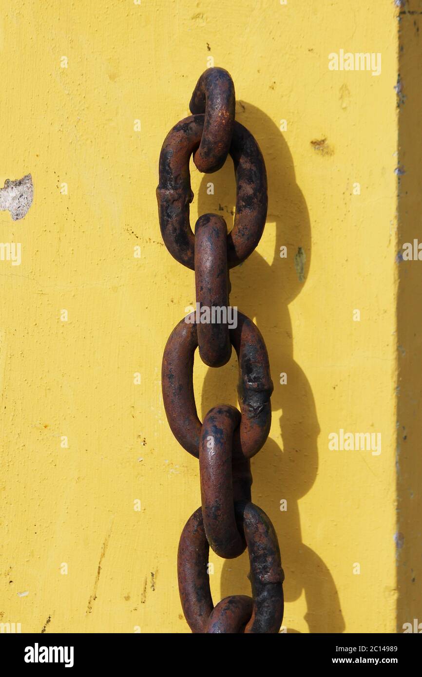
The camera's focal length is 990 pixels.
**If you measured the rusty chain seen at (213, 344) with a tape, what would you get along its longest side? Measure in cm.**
approximately 42 centimetres

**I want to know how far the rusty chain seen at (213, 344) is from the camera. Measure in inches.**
approximately 29 inches

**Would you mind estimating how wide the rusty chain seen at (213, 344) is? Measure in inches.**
approximately 3 inches

